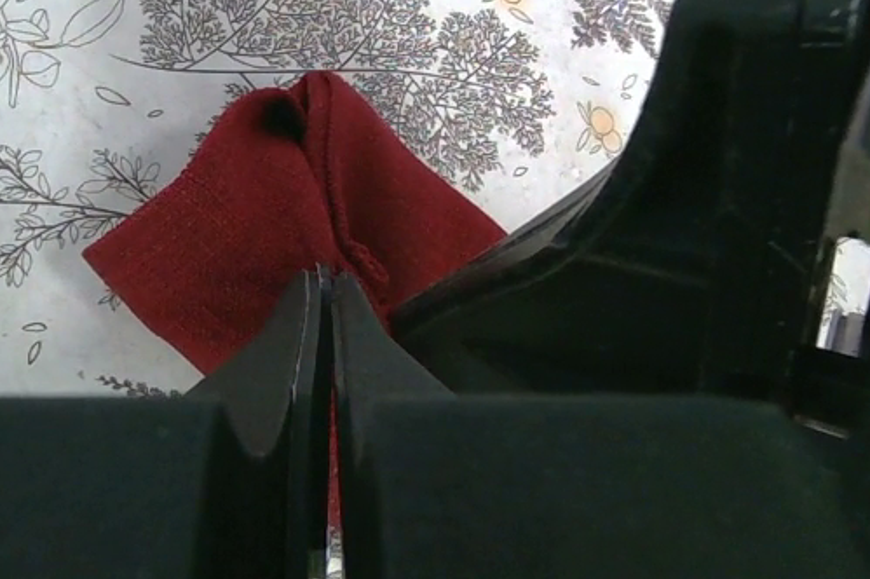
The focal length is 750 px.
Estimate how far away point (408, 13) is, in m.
0.23
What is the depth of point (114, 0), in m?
0.19
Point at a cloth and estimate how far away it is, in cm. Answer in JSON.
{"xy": [300, 194], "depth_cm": 15.8}
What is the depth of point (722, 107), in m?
0.09
